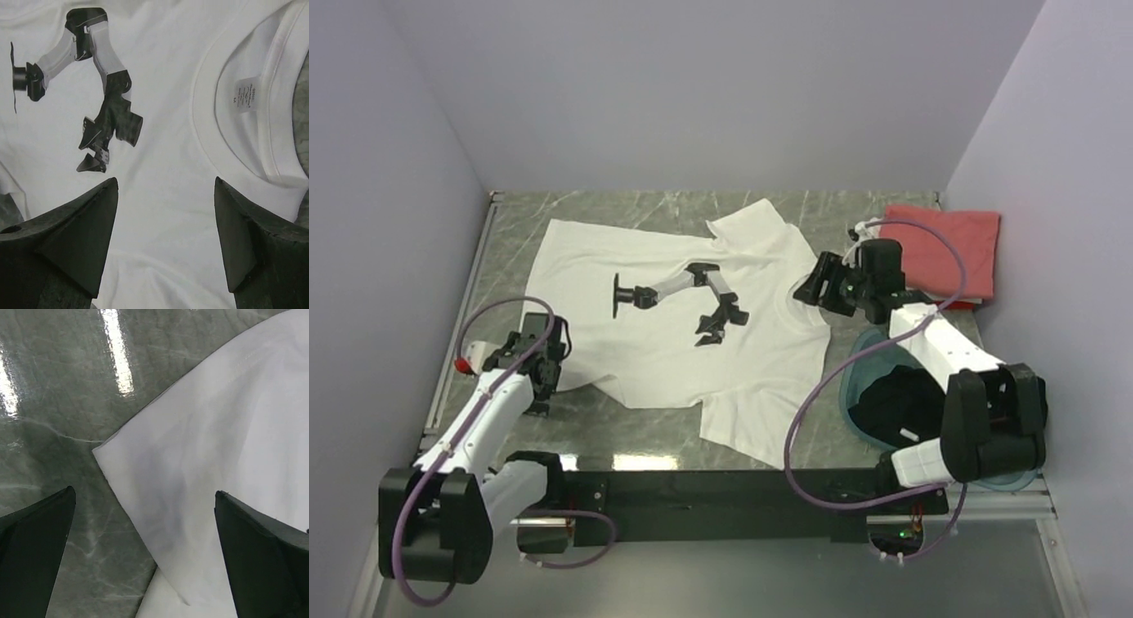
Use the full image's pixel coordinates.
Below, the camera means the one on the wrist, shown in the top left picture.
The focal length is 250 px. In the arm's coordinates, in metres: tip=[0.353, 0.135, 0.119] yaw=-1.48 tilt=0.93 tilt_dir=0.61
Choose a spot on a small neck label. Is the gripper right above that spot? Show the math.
Small neck label: pixel (247, 93)
Where the gripper would land: (232, 163)
Gap right in the picture ≈ 0.013 m
Gap up in the picture ≈ 0.064 m
Picture right, in the arm's axes = (cos(yaw), sin(yaw)) = (cos(-1.48), sin(-1.48)) = (0.091, -0.996)
Picture up, in the arm's axes = (-sin(yaw), cos(yaw)) = (0.996, 0.091)
Move = gap right × picture right + gap up × picture up = 0.013 × (0.091, -0.996) + 0.064 × (0.996, 0.091) = (0.065, -0.007) m
New position = tip + move = (0.353, 0.135) + (0.065, -0.007) = (0.418, 0.128) m
Distance to move = √(0.065² + (-0.007)²) = 0.065 m
Lined up (within 0.02 m)? 0.065 ≥ 0.02, so no
